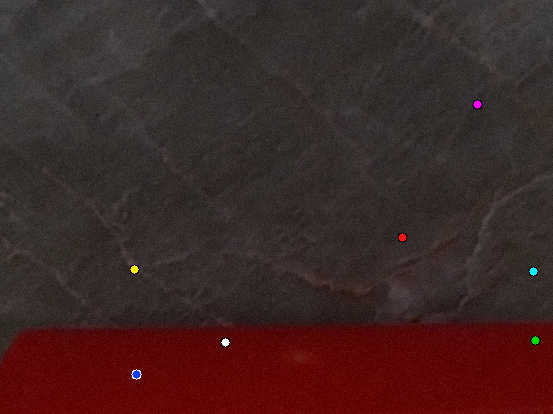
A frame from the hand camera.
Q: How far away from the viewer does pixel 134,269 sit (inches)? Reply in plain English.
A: 3.7 in or so.
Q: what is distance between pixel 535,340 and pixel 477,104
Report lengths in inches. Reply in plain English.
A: Just about 1.1 in.
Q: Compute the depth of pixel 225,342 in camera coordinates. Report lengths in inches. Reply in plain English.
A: Its depth is about 3.5 in.
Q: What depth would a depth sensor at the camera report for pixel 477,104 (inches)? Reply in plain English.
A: 3.5 in.
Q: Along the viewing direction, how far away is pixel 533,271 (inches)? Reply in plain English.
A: Roughly 3.8 in.
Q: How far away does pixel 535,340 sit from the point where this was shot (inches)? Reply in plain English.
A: Roughly 3.5 in.
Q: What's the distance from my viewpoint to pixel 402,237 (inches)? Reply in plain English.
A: Estimated at 3.7 in.
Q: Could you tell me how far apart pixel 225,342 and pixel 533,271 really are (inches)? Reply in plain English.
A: Best guess: 1.5 in.
